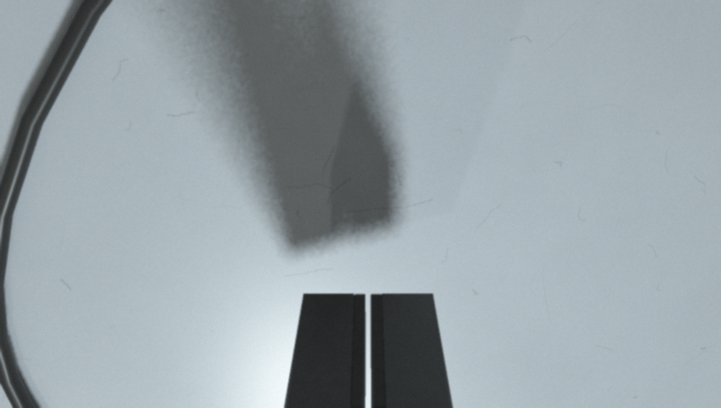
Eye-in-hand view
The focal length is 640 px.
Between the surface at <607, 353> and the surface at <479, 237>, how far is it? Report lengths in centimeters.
approximately 5.7 cm

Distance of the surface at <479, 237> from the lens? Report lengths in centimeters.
approximately 15.4 cm

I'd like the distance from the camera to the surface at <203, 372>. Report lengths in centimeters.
approximately 15.5 cm

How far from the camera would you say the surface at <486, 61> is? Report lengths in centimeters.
approximately 13.8 cm

